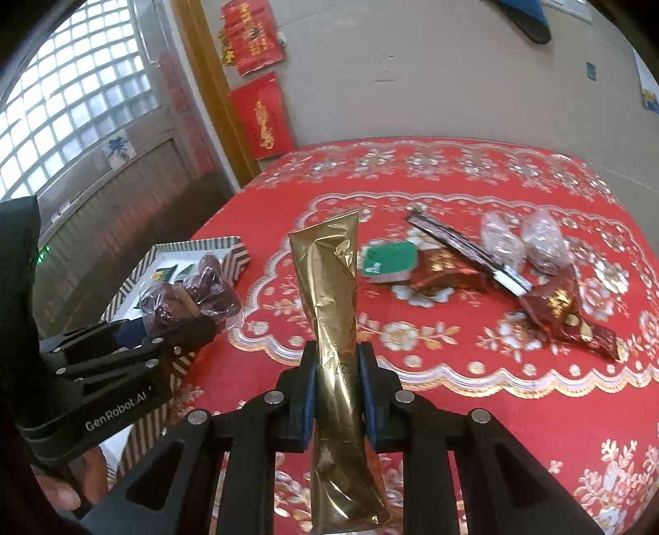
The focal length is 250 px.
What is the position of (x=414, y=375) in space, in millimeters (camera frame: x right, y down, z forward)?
(59, 70, 175)

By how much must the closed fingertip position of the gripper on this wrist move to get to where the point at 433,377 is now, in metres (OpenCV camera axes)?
(0.072, 0.034, 0.042)

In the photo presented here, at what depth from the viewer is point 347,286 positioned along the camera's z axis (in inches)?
4.69

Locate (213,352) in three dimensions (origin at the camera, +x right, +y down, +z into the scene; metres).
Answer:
(-0.124, 0.070, 0.231)

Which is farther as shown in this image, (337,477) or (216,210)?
(216,210)

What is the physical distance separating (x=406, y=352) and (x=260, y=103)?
2.470 feet

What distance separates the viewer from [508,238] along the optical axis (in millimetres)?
208

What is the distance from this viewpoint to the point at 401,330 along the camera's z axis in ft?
0.67

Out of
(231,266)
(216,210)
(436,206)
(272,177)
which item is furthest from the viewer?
(216,210)

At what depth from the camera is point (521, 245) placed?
203 mm

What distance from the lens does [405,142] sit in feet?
1.69

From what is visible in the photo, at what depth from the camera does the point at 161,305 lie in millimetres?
129

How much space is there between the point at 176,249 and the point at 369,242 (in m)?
0.31

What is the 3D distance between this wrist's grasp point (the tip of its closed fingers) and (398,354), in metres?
0.08

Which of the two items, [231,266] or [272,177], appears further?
[272,177]

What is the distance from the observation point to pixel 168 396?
85 millimetres

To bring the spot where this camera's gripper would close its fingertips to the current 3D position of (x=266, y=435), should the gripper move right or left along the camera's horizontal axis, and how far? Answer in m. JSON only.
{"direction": "left", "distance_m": 0.021}

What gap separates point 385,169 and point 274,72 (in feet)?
1.53

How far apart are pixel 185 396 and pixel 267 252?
0.673 feet

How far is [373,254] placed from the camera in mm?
249

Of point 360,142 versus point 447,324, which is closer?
point 447,324

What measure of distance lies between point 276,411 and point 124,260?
0.62 meters

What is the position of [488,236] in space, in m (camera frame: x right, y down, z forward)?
(0.150, -0.046, 0.215)

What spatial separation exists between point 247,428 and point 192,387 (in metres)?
0.19

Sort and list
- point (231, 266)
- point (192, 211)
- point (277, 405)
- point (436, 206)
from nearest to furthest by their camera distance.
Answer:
point (277, 405)
point (231, 266)
point (436, 206)
point (192, 211)

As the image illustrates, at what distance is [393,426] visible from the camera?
6.9 centimetres

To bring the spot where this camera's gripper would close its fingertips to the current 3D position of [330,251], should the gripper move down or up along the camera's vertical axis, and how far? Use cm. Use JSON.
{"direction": "up", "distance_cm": 5.3}
